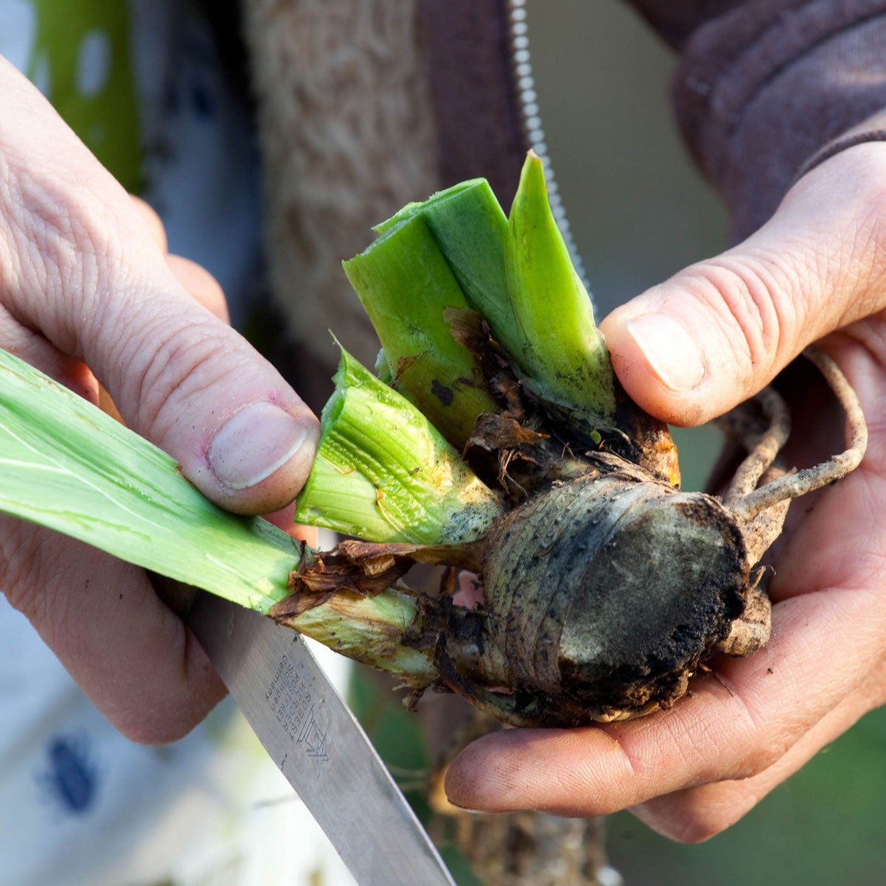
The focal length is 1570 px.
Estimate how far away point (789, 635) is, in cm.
26.8
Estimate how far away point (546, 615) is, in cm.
25.4
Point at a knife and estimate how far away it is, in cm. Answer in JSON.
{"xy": [374, 842], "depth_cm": 24.1}
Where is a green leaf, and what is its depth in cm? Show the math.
Position in the image: (390, 470)
Endpoints: (321, 414), (477, 538)
Size in the image = √((477 - 321)² + (538 - 414)²) = 199 px
Actual size ≈ 3.4 cm
Depth = focal length × actual size / size in the image = 1570 × 3.4 / 199 = 26.8 cm
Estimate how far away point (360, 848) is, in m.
0.243
